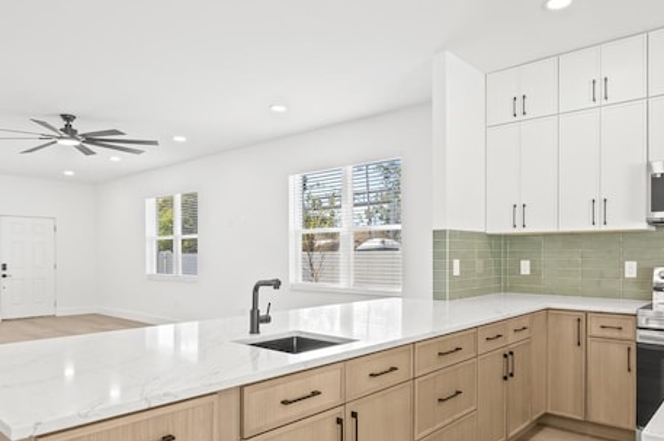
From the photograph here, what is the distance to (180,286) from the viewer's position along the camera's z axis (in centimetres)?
785

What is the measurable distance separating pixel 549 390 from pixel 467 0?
2.56 meters

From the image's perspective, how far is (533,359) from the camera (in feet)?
10.1

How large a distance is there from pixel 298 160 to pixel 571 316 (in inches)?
149

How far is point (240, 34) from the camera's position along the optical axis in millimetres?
3348

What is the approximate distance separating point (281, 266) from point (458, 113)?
327 cm

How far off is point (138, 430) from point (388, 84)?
11.7 feet

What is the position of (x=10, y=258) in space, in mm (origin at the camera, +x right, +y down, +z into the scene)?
(-5763, 718, 9291)

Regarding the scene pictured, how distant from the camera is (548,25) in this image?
10.1 ft

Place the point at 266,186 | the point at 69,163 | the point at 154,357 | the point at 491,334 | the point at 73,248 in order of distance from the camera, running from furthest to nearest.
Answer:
the point at 73,248 > the point at 69,163 > the point at 266,186 > the point at 491,334 > the point at 154,357

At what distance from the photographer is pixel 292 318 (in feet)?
8.43

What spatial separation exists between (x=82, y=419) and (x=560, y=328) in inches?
115

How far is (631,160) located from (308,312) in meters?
2.36

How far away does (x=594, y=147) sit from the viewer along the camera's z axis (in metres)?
3.30

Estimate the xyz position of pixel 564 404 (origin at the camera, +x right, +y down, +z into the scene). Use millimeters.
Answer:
(1566, 1238, 3102)

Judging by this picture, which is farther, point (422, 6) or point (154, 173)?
point (154, 173)

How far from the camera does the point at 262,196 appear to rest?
21.2 ft

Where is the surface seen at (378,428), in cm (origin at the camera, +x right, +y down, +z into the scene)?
(19, 85, 192)

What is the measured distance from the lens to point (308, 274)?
5913 millimetres

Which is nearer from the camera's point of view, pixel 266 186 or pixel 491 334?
pixel 491 334

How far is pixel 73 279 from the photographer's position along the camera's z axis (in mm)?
9960

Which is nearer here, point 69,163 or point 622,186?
point 622,186

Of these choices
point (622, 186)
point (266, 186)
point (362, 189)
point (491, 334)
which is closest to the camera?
point (491, 334)
